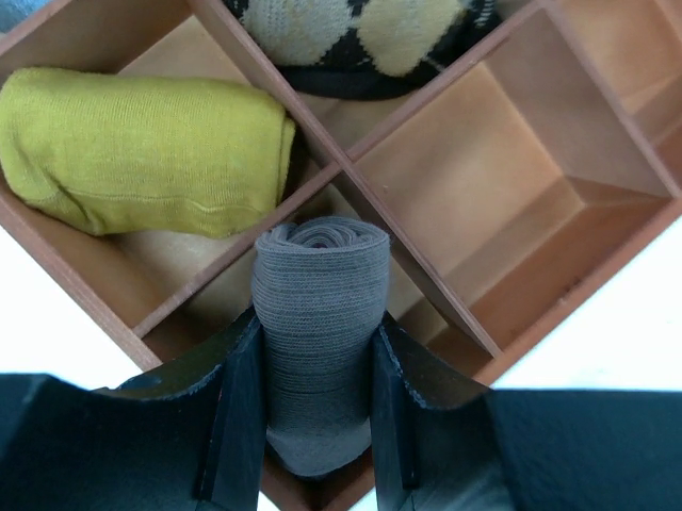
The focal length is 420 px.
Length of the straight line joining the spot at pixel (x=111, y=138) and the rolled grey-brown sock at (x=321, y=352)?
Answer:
87 mm
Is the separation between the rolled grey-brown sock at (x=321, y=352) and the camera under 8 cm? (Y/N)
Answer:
N
